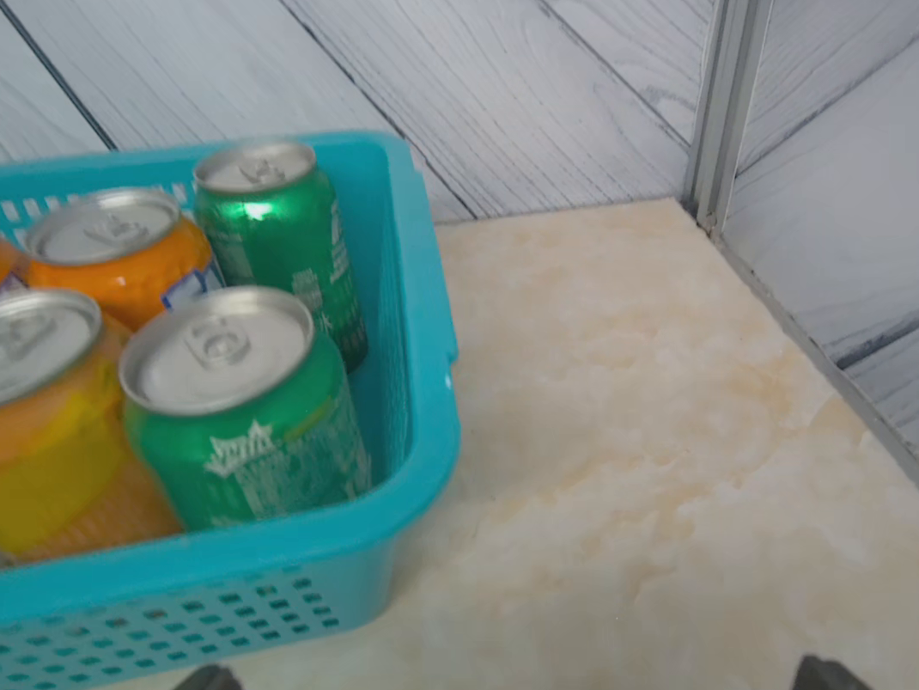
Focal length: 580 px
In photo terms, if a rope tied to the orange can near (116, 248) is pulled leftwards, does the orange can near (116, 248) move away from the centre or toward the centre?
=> away from the centre
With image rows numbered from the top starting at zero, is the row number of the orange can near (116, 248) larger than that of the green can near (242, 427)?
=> no
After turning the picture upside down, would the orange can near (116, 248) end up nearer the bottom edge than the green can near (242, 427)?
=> yes
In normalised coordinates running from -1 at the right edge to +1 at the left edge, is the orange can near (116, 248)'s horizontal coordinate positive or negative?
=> positive
